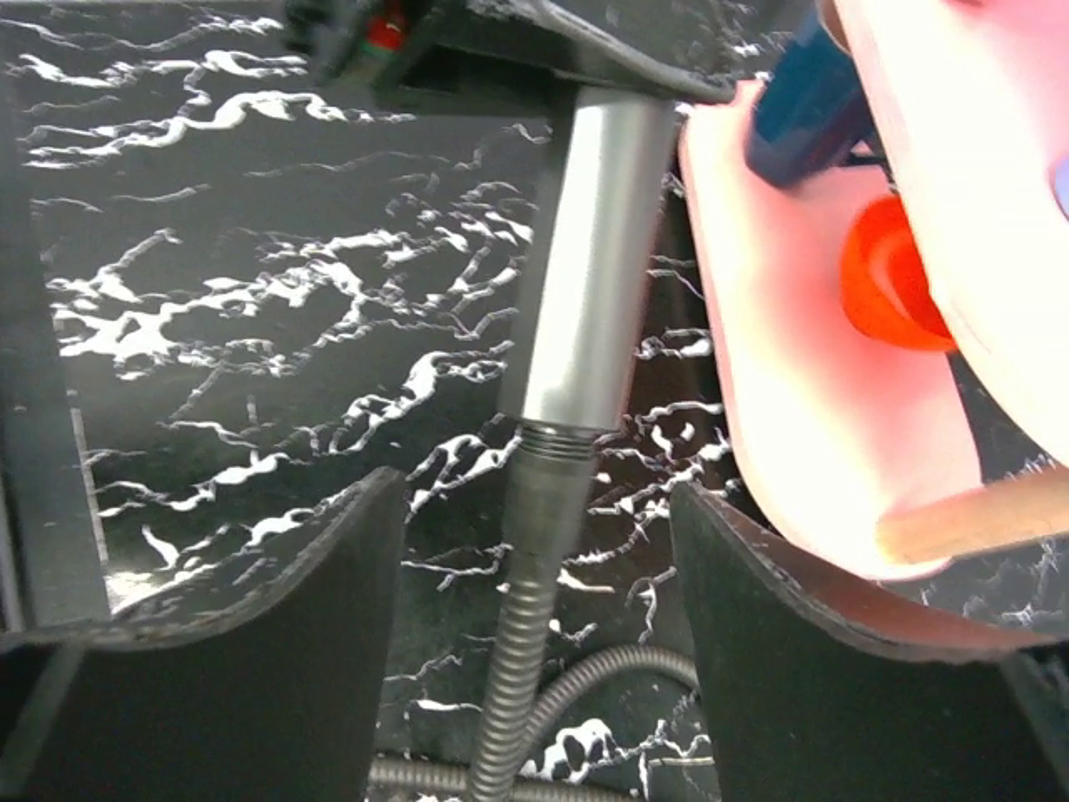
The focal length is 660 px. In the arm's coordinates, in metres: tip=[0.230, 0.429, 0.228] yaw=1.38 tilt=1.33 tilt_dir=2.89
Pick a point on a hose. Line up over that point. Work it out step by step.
Hose: pixel (431, 777)
Where the gripper would land: (515, 516)
Error right in the picture ≈ 0.005 m (measured parallel to the ground, though from here the point appears left of the landing spot)
Error up in the picture ≈ -0.070 m
Picture right, in the arm's axes = (cos(yaw), sin(yaw)) = (cos(1.38), sin(1.38)) = (0.190, 0.982)
Picture up, in the arm's axes = (-sin(yaw), cos(yaw)) = (-0.982, 0.190)
Move = error right × picture right + error up × picture up = 0.005 × (0.190, 0.982) + (-0.070) × (-0.982, 0.190) = (0.070, -0.008) m
Target = tip + move = (0.230, 0.429) + (0.070, -0.008) = (0.300, 0.421) m
Distance to move = √(0.070² + (-0.008)²) = 0.070 m
Lined up to begin with (within 0.02 m)? 0.070 ≥ 0.02, so no
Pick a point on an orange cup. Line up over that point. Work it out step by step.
Orange cup: pixel (889, 304)
Where the gripper would land: (515, 516)
Error right in the picture ≈ 0.251 m
Error up in the picture ≈ 0.178 m
Picture right, in the arm's axes = (cos(yaw), sin(yaw)) = (cos(1.38), sin(1.38)) = (0.190, 0.982)
Picture up, in the arm's axes = (-sin(yaw), cos(yaw)) = (-0.982, 0.190)
Move = error right × picture right + error up × picture up = 0.251 × (0.190, 0.982) + 0.178 × (-0.982, 0.190) = (-0.127, 0.280) m
Target = tip + move = (0.230, 0.429) + (-0.127, 0.280) = (0.103, 0.709) m
Distance to move = √((-0.127)² + 0.280²) = 0.307 m
Lined up to begin with (within 0.02 m)? 0.307 ≥ 0.02, so no
